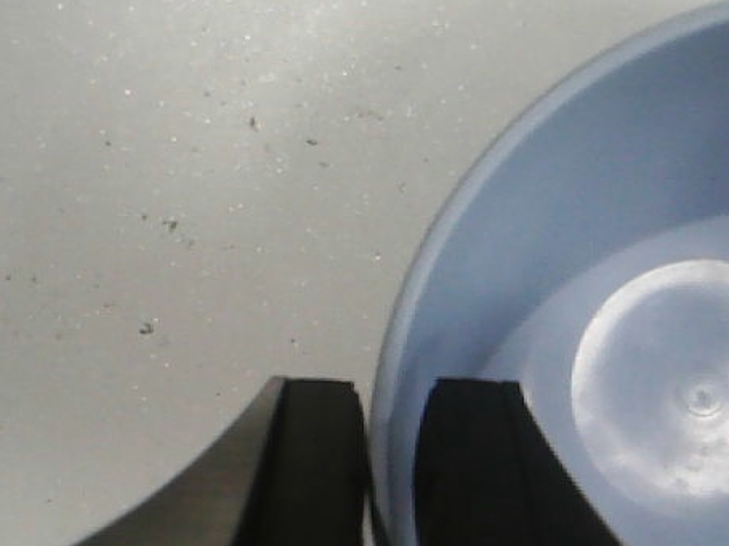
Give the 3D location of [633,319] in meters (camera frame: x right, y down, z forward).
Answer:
(0.055, 0.009, 0.159)

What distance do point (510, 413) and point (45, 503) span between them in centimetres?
11.4

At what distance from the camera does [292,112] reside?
16.9 centimetres

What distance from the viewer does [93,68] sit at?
0.560 ft

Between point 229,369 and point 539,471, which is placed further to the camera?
point 229,369

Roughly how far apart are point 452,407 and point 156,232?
0.09m

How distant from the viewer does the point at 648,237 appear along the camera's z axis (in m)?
0.15

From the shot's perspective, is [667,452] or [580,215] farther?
[667,452]

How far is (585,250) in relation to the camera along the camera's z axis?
0.15 meters

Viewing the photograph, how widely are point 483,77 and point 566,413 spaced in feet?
0.24

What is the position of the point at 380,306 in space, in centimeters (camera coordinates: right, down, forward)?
(0.3, 0.7, 16.9)

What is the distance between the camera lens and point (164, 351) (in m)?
0.17

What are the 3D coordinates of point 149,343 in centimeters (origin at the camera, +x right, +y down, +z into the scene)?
(-4.6, 1.5, 17.1)

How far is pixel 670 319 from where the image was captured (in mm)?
159

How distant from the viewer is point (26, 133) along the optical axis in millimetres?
172

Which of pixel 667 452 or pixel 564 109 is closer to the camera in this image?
pixel 564 109

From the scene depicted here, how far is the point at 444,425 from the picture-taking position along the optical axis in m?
0.10

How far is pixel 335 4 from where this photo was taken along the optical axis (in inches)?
6.61

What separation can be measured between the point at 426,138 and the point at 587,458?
7.4 cm

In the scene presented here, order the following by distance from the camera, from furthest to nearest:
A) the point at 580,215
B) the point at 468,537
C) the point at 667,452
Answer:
the point at 667,452, the point at 580,215, the point at 468,537

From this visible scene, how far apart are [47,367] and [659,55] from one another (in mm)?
136

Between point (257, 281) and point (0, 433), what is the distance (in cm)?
6.3

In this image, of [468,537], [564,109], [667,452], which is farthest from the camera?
[667,452]
